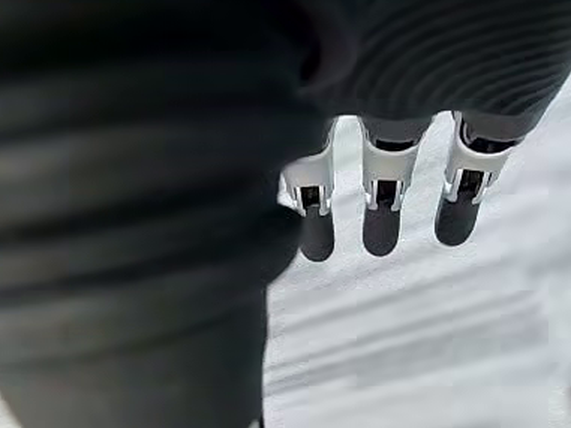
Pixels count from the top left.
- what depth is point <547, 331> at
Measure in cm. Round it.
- I'd estimate 47 cm.
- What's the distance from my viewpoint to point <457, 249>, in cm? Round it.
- Its depth is about 54 cm.
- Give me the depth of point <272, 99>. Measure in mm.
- Looks like 56 mm.
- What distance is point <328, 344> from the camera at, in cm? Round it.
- Close to 60 cm.
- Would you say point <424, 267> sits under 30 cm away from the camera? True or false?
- False
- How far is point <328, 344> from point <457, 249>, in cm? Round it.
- 22 cm
